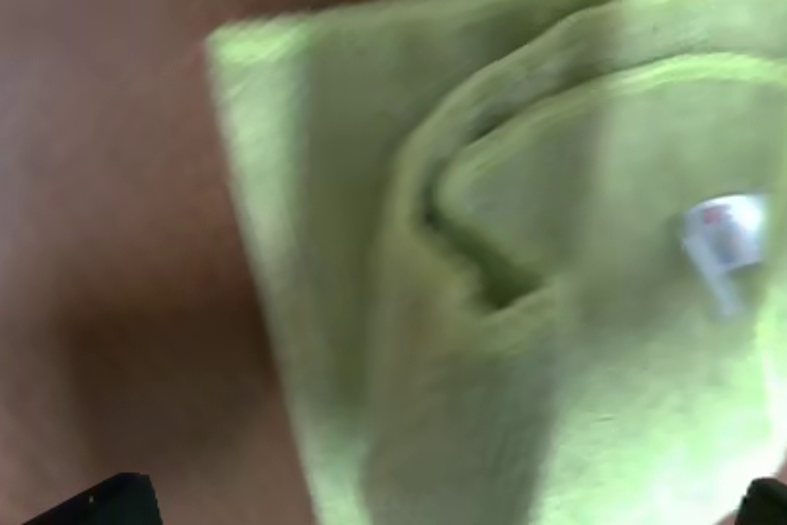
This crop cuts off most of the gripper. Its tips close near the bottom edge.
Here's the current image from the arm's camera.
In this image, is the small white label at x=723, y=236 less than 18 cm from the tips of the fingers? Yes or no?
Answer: Yes.
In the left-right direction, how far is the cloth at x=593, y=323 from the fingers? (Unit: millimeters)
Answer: 35 mm right.
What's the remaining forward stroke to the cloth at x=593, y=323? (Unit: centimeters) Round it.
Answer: 5 cm.
